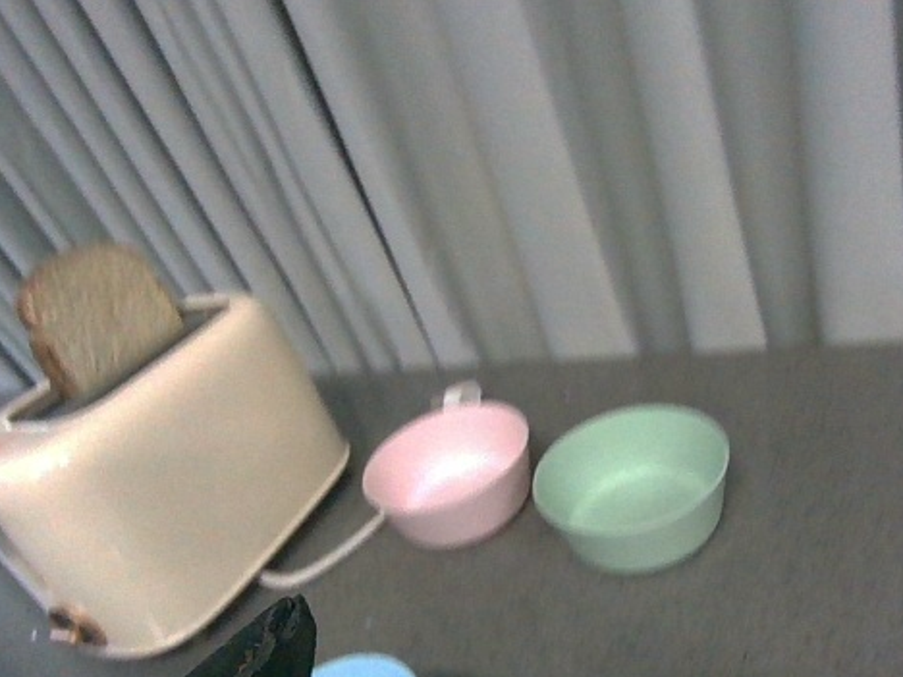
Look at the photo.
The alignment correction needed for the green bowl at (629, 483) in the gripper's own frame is 5.0 cm right and 21.1 cm down.
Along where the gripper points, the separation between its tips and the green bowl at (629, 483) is 35.2 cm.
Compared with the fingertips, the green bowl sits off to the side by 5.0 cm right.
